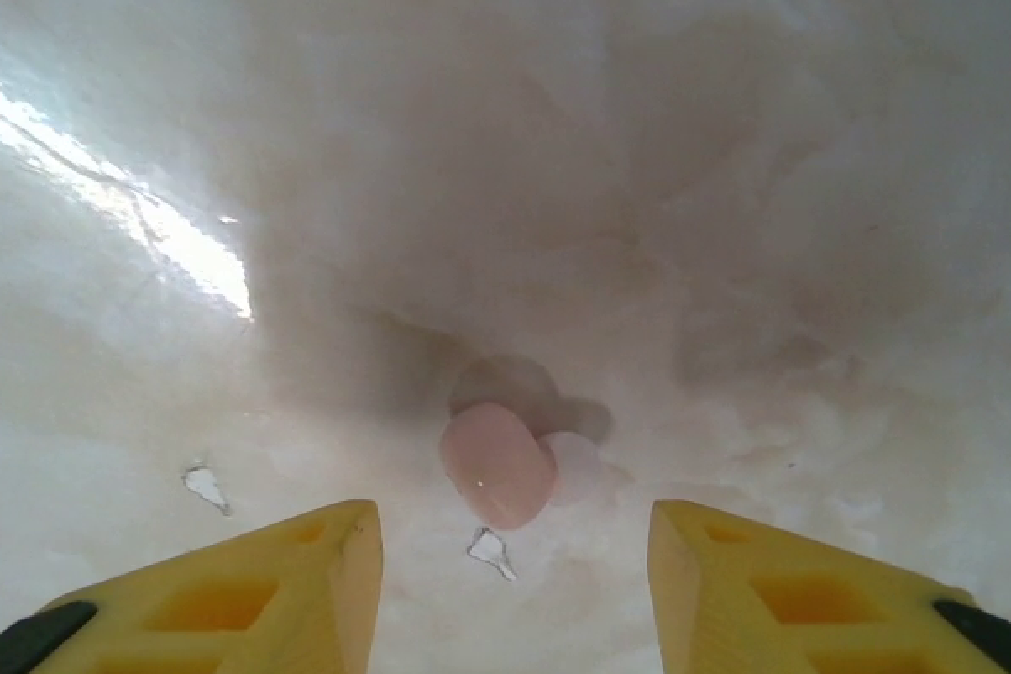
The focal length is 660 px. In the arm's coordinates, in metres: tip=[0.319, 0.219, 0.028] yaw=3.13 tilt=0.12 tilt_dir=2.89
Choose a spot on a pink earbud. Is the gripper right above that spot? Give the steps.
Pink earbud: at (499, 464)
Going straight down, the gripper lands at: (514, 514)
Gap right in the picture ≈ -0.001 m
Gap up in the picture ≈ 0.006 m
Picture right, in the arm's axes = (cos(yaw), sin(yaw)) = (cos(3.13), sin(3.13)) = (-1.000, 0.012)
Picture up, in the arm's axes = (-sin(yaw), cos(yaw)) = (-0.012, -1.000)
Move = gap right × picture right + gap up × picture up = -0.001 × (-1.000, 0.012) + 0.006 × (-0.012, -1.000) = (0.001, -0.006) m
Target = tip + move = (0.319, 0.219) + (0.001, -0.006) = (0.320, 0.213) m
Distance to move = √(0.001² + (-0.006)²) = 0.006 m
Lined up (within 0.02 m)? 0.006 < 0.02, so yes
